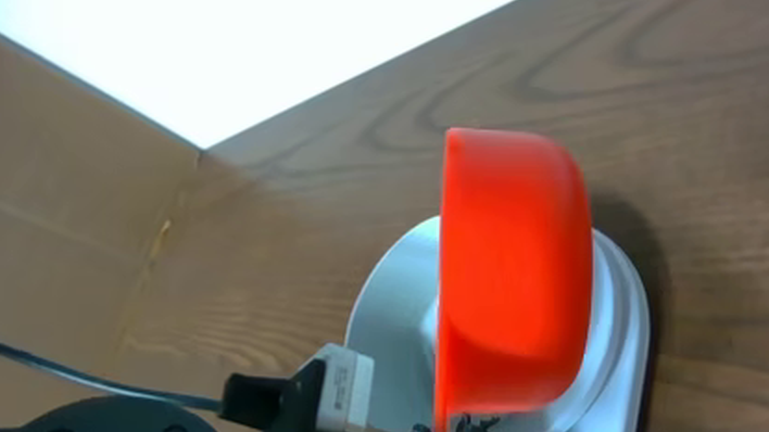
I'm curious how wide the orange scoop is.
24 millimetres.
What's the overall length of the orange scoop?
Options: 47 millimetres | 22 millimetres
47 millimetres
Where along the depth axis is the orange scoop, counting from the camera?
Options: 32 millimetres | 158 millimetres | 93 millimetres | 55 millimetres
93 millimetres
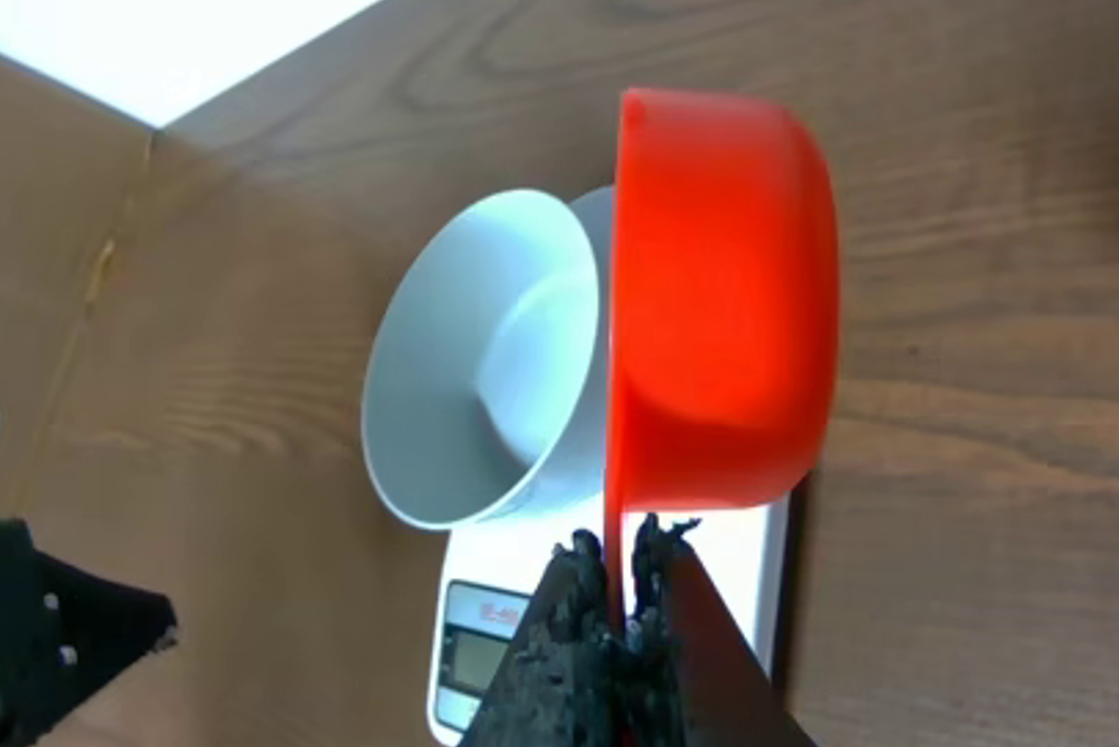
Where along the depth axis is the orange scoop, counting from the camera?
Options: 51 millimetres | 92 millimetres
92 millimetres
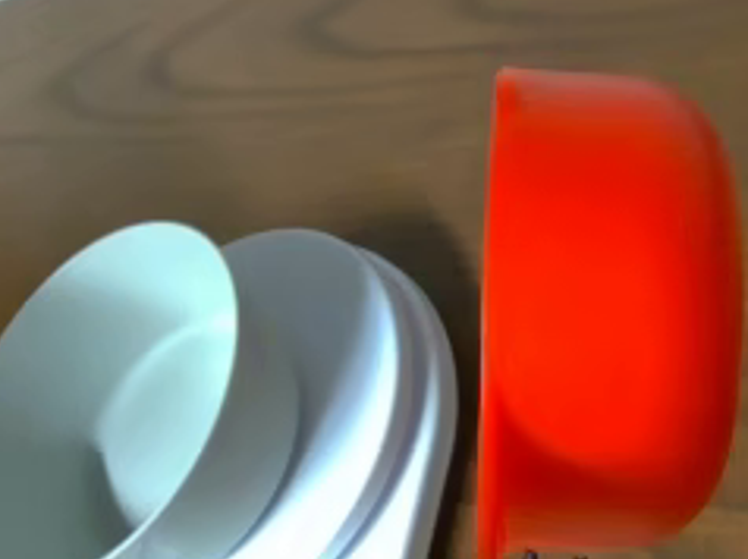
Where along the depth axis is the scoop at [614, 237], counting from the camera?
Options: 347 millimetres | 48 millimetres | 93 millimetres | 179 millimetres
93 millimetres
